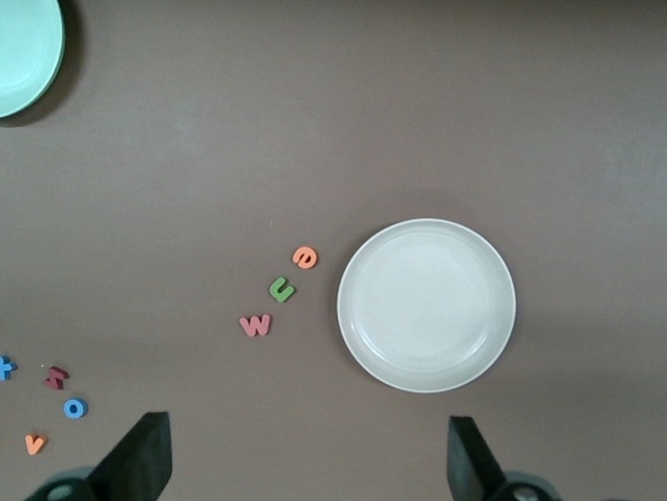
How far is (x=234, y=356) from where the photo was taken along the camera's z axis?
57.3 centimetres

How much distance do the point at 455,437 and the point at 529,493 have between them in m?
0.035

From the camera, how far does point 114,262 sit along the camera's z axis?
57.6cm

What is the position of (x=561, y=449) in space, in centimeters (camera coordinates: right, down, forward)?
(27.0, 23.6, 54.7)

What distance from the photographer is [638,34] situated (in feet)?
1.654

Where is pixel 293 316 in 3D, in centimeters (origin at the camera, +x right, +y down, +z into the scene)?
(-4.8, 7.8, 56.2)

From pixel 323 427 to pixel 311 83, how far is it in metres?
0.406

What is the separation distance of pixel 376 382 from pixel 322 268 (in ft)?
0.492

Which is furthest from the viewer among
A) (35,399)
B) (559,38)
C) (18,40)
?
(35,399)

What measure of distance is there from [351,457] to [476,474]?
0.498 m

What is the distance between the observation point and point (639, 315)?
0.527 metres

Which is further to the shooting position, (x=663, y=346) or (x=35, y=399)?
(x=35, y=399)

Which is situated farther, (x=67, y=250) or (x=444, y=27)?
(x=67, y=250)

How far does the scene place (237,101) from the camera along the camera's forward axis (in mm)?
546

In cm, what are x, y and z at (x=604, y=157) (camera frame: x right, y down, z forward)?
(30.2, -10.4, 51.7)

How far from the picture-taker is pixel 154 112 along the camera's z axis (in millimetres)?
556

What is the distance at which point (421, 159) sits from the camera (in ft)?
1.753

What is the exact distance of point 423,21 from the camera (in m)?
0.522

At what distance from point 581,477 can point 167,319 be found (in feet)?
1.740

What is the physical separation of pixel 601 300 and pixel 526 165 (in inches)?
7.02

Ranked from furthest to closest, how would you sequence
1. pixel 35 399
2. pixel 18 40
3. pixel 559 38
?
1. pixel 35 399
2. pixel 18 40
3. pixel 559 38

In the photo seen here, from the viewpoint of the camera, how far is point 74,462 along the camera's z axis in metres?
0.603
